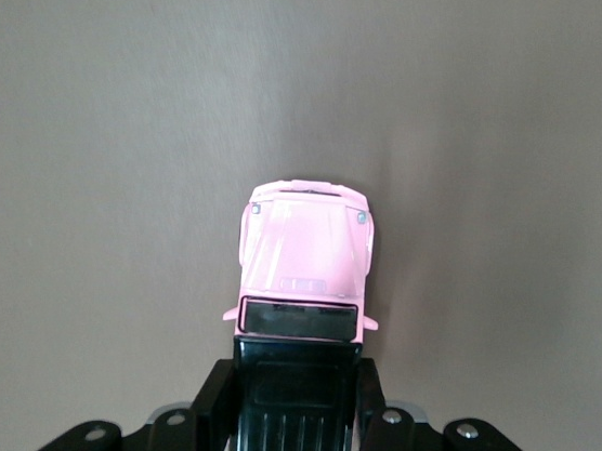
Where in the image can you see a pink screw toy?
pink screw toy not found
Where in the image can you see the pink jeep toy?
x=304, y=266
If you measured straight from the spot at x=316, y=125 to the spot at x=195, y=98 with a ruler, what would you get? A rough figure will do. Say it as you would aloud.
five centimetres
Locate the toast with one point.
not visible
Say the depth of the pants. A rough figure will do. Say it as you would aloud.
can't see any pants
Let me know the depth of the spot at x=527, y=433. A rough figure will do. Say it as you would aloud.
nineteen centimetres
